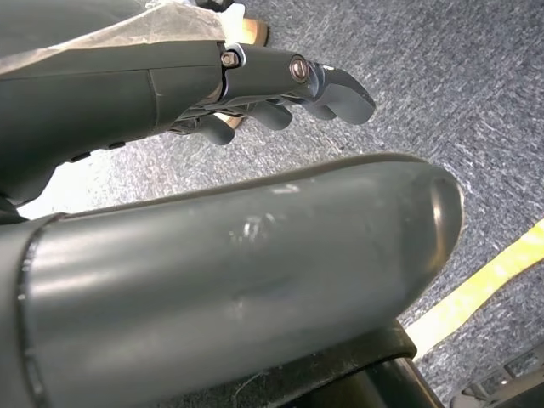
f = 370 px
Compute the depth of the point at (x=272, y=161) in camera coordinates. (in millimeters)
858 millimeters.

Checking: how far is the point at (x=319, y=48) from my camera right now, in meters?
0.856 meters.

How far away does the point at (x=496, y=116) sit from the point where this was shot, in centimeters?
59.2 centimeters.

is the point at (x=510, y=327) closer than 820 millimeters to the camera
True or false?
True.

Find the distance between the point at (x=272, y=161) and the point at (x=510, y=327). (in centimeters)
54.8 centimeters.

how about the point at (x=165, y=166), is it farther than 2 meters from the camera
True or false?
False.

